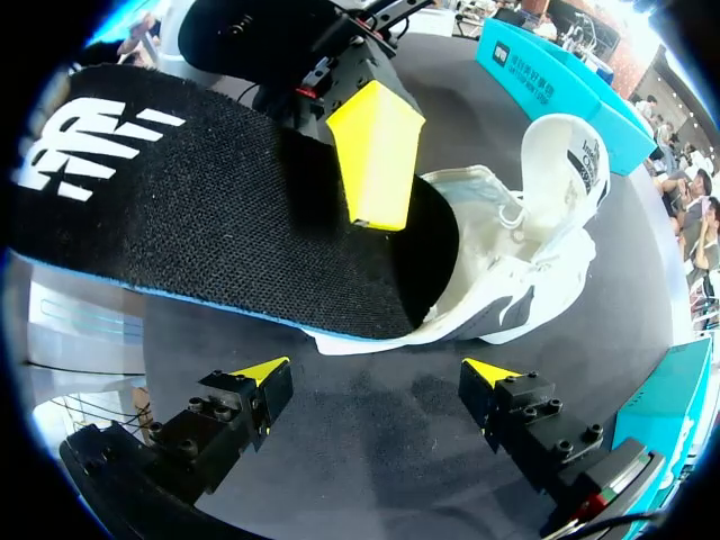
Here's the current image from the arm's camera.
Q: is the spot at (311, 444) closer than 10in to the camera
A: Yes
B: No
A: A: Yes
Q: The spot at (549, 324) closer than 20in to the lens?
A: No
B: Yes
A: B: Yes
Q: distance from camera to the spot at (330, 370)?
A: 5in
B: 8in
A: B: 8in
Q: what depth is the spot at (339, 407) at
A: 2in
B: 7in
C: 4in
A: B: 7in
